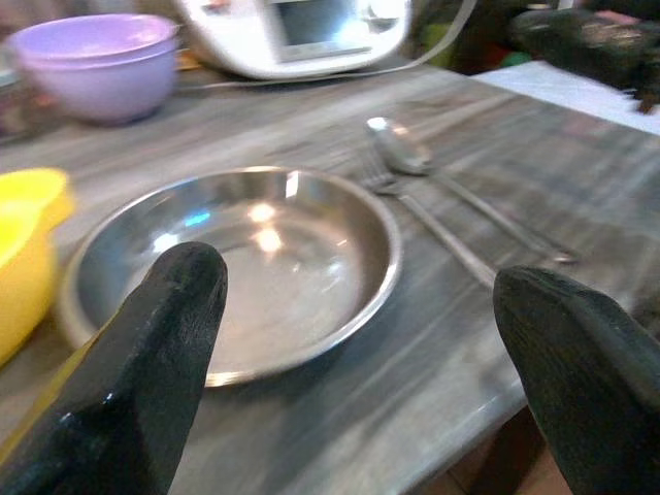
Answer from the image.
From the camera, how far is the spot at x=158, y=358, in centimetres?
6.3 cm.
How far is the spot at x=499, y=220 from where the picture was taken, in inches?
10.6 in.
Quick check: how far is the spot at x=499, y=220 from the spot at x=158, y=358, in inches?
9.8 in.
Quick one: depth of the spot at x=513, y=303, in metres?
0.093 m.
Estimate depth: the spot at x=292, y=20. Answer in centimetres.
46.9 cm.
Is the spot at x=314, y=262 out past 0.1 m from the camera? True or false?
True.
